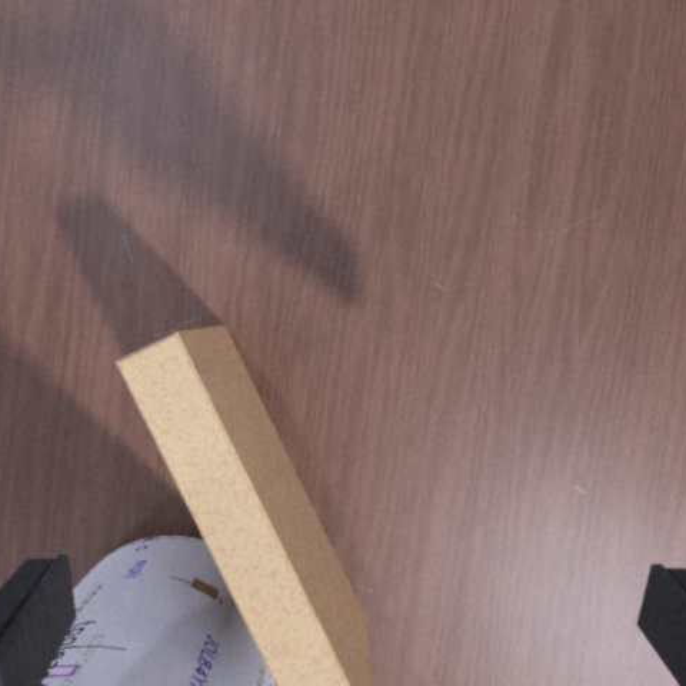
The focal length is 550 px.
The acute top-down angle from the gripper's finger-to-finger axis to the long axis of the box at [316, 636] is 63°.
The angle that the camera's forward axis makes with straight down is 4°.
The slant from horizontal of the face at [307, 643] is 0°.
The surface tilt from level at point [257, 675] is 90°.
